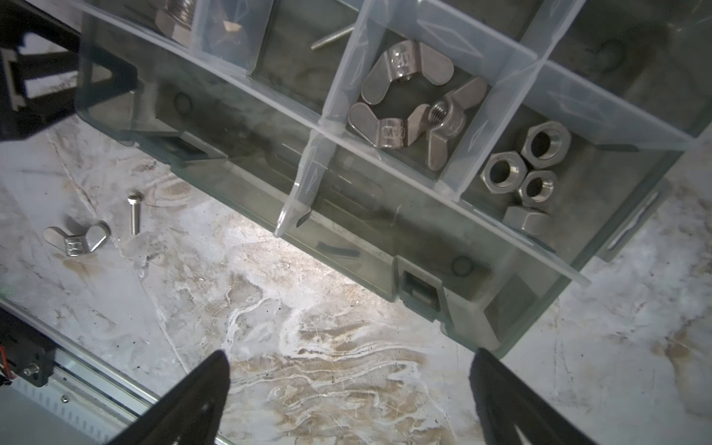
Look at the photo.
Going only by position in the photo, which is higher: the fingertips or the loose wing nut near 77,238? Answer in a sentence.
The loose wing nut near 77,238 is higher in the photo.
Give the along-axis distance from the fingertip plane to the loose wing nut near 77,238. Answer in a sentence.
Along the gripper's pointing direction, the loose wing nut near 77,238 lies ahead of the fingertips by 13.9 cm.
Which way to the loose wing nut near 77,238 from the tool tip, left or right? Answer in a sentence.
With the gripper as reference, the loose wing nut near 77,238 sits to the left.
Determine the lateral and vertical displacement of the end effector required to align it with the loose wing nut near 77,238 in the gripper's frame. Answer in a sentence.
The gripper should go 24.9 cm to the left and 2.9 cm down.
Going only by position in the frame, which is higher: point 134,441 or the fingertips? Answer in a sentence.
In the frame, the fingertips appear higher than point 134,441.
